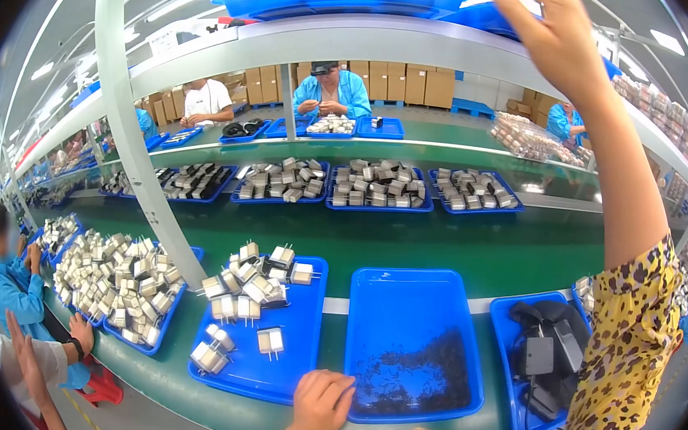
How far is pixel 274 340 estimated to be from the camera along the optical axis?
41.1 centimetres

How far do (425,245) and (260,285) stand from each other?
53.1 cm

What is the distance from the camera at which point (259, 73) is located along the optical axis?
5032 millimetres

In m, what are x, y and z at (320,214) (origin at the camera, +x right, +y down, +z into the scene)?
(-0.074, -0.003, 0.785)

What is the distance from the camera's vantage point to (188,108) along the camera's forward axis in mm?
1901

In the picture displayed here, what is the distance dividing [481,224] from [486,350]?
450mm

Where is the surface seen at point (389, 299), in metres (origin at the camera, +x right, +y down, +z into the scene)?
(0.094, 0.179, 0.501)

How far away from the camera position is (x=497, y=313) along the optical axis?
427 millimetres

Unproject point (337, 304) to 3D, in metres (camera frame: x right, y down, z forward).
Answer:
(-0.015, 0.184, 0.492)

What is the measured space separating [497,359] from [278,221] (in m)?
0.736

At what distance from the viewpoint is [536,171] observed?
1.235 m

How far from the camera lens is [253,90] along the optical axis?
527.5cm

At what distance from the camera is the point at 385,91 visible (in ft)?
17.200

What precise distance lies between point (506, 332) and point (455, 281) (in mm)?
172

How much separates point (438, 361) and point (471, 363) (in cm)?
6.6

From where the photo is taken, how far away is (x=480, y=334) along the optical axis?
1.437ft

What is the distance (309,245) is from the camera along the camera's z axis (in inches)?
32.47

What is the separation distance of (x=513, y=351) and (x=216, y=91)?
2.476 metres
